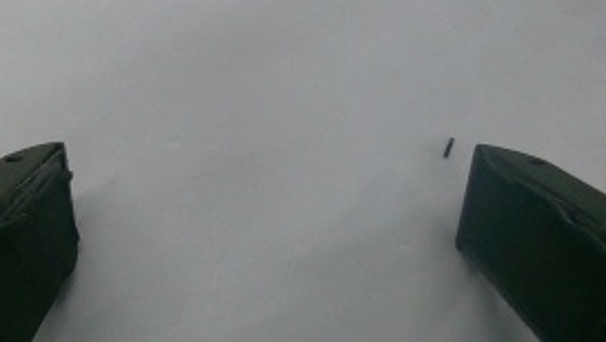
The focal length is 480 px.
From where this photo was taken, how far away is the spot at pixel (163,303) in inches? Leave out the unit. 3.7
camera to the spot at pixel (267,41) distance pls
[inches] Leave out the unit. 4.9
Looking at this photo, what's the depth of the bare mat seen at (245,45) in inches? Leave out the unit. 4.9
What's the camera's distance to the spot at pixel (101,65) in inches? Leave out the unit. 4.5
